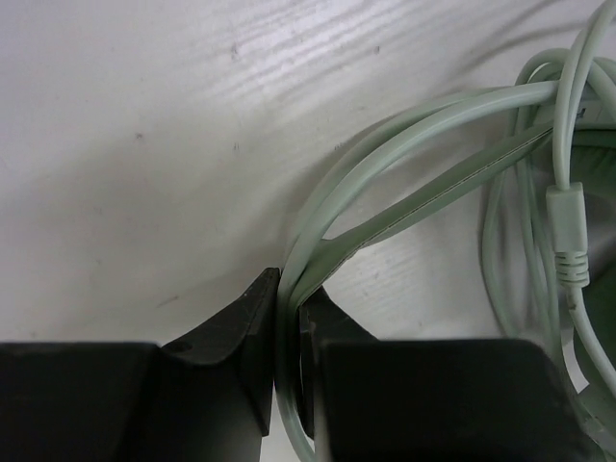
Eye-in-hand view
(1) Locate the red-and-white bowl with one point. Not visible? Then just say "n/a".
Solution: n/a
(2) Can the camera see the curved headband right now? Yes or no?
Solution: Yes.
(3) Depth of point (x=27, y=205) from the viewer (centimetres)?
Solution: 13.2 cm.
